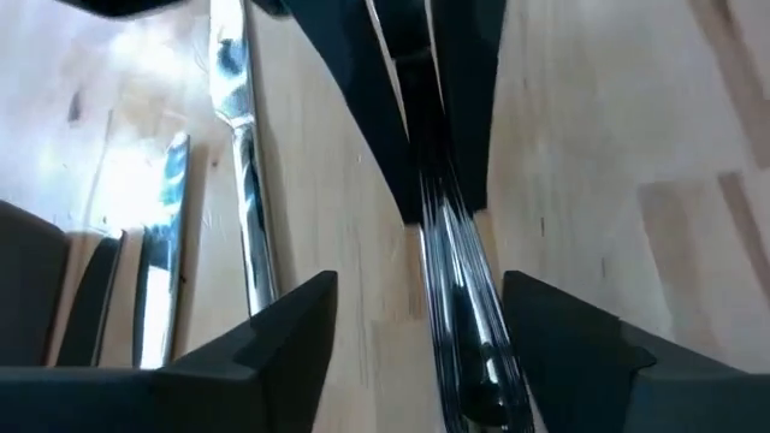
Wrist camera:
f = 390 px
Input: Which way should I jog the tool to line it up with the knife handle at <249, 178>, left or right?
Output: Easy: left.
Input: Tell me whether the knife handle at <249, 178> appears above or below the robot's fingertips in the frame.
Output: The knife handle at <249, 178> appears above the robot's fingertips in the frame.
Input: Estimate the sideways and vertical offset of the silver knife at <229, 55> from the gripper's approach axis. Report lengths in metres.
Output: The gripper should go 0.09 m to the left and 0.07 m up.
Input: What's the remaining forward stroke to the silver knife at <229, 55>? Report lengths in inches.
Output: Estimated 4 in.
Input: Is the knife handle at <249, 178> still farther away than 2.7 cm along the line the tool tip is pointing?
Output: Yes
